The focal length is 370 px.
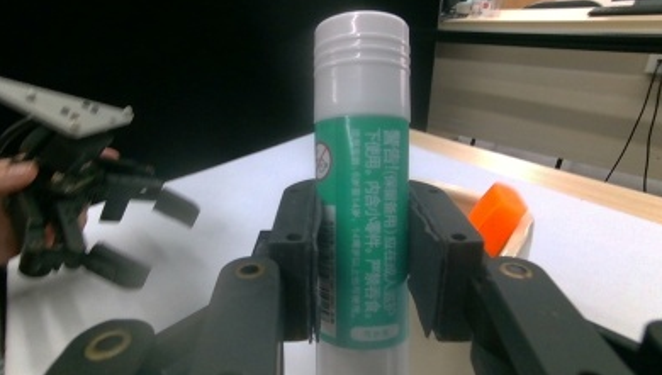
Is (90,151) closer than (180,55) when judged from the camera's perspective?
Yes

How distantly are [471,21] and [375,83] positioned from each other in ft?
4.91

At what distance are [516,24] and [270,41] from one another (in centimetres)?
85.5

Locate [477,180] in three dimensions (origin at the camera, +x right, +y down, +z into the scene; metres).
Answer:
(0.175, -0.008, 0.440)

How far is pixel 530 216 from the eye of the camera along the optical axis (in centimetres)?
18.4

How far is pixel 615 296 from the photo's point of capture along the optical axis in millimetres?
271

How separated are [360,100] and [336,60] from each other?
12 mm

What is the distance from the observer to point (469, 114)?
62.23 inches

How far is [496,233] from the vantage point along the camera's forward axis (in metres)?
0.18

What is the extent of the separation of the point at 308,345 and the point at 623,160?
140.8 cm

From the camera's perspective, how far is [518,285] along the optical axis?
6.5 centimetres

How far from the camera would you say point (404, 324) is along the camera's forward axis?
0.09m

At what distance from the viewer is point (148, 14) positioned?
843mm

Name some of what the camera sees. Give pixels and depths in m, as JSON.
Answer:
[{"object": "stick", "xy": [360, 240], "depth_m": 0.086}]

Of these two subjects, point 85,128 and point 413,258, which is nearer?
point 413,258

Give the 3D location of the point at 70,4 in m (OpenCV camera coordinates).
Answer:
(-0.544, -0.383, 0.761)

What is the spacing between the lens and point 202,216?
0.42 meters

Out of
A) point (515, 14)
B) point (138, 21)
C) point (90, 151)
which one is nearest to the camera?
point (90, 151)
